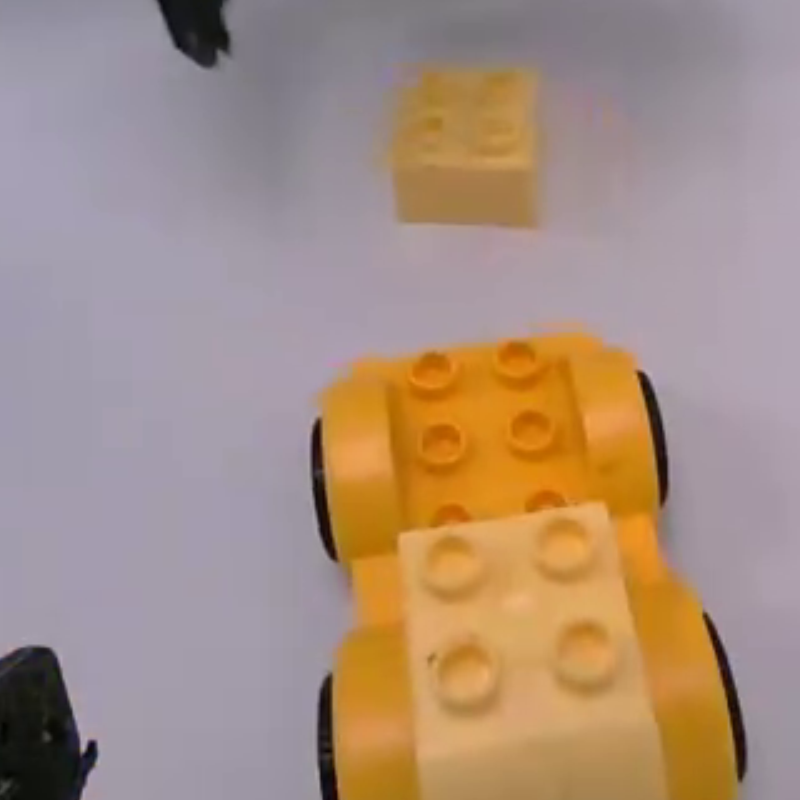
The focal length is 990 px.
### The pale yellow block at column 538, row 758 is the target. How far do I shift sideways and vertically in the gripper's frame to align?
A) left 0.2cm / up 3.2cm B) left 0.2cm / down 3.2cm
B

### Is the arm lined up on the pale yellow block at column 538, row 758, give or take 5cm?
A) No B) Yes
B

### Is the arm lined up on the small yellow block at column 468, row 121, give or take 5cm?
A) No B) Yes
B

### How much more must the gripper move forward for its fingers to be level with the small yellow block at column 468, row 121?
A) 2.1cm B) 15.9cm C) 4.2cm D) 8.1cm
B

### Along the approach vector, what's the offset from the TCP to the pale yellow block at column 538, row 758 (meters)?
0.020m.

